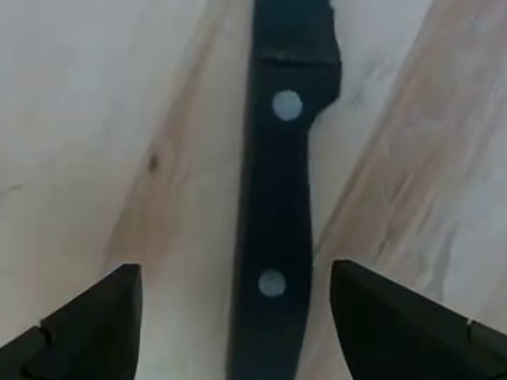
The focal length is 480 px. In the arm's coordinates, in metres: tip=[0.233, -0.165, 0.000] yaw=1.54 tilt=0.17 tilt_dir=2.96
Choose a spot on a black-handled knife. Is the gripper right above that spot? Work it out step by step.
Black-handled knife: pixel (273, 264)
Going straight down, the gripper lands at: (226, 260)
Offset right in the picture ≈ 0.011 m
Offset up in the picture ≈ -0.001 m
Picture right, in the arm's axes = (cos(yaw), sin(yaw)) = (cos(1.54), sin(1.54)) = (0.031, 1.000)
Picture up, in the arm's axes = (-sin(yaw), cos(yaw)) = (-1.000, 0.031)
Move = offset right · picture right + offset up · picture up = 0.011 · (0.031, 1.000) + (-0.001) · (-1.000, 0.031) = (0.001, 0.011) m
New position = tip + move = (0.233, -0.165) + (0.001, 0.011) = (0.234, -0.154) m
Length of the move = √(0.001² + 0.011²) = 0.011 m
Lined up (within 0.02 m)? 0.011 < 0.02, so yes
